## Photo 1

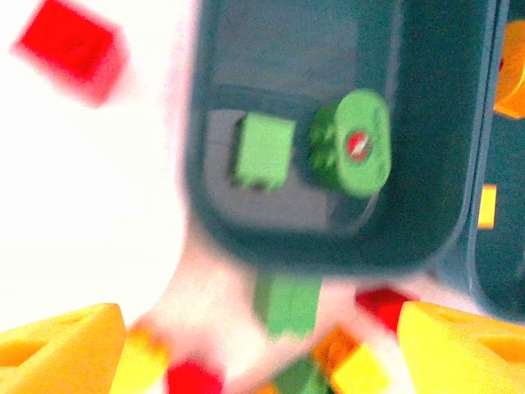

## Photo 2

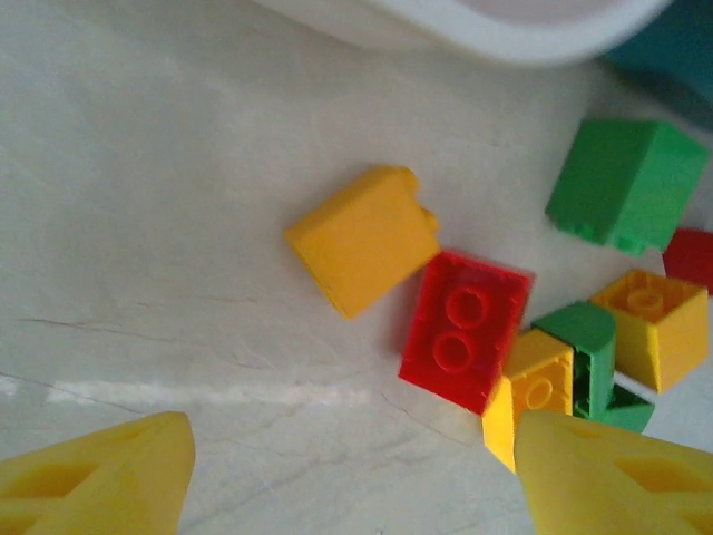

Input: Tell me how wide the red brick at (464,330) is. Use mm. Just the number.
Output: 32
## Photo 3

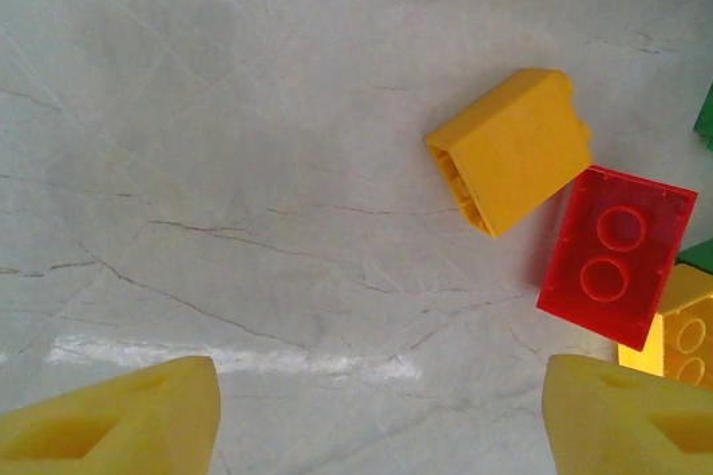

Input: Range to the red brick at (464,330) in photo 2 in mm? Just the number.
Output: 145
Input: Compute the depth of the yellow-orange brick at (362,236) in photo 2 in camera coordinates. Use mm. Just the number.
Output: 128
